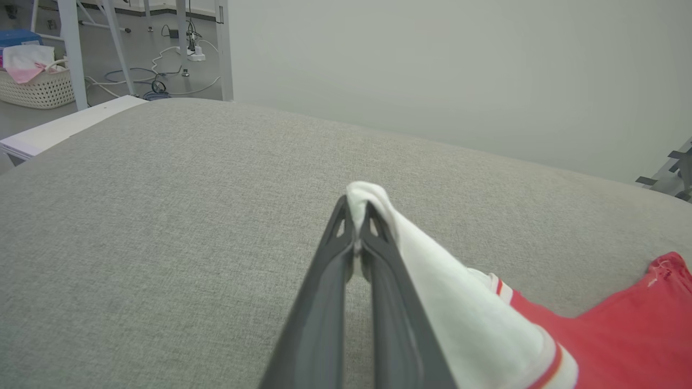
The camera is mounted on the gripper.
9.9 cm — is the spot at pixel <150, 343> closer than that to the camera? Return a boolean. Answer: False
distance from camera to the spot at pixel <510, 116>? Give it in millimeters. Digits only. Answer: 632
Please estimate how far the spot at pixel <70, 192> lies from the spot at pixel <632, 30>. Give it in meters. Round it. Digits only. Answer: 0.93
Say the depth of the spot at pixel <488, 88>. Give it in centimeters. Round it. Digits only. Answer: 60
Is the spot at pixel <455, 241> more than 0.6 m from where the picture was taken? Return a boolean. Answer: False
